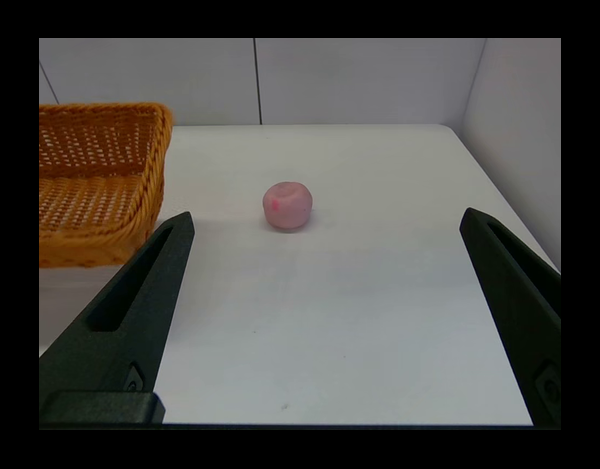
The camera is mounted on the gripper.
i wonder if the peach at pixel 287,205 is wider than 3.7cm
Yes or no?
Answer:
Yes.
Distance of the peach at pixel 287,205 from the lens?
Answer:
Close to 40.1cm.
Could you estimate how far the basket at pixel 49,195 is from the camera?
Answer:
About 41.0cm.
